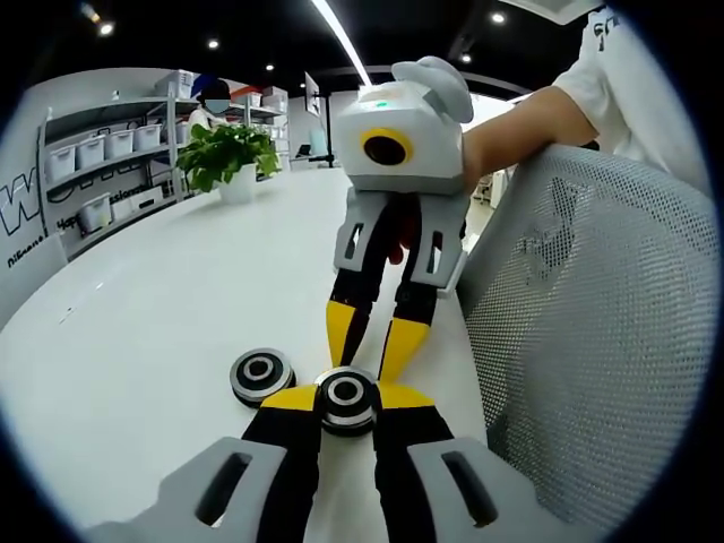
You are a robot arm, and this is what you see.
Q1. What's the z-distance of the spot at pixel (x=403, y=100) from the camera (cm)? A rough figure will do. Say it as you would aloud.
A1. Nine centimetres.

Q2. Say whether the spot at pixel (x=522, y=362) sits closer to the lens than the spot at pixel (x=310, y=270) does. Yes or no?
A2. Yes.

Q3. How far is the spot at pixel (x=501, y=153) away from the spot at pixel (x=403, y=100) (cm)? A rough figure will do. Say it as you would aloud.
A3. Sixteen centimetres.

